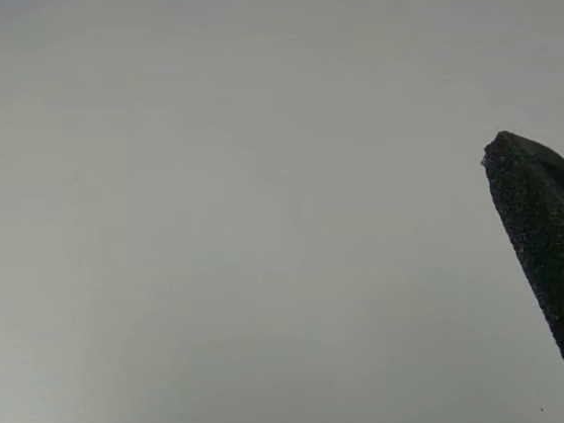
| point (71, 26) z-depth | 40.9 centimeters |
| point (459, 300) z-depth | 27.5 centimeters |
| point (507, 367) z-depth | 25.5 centimeters |
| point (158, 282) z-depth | 26.6 centimeters |
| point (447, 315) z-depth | 26.9 centimeters |
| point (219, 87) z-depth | 37.0 centimeters |
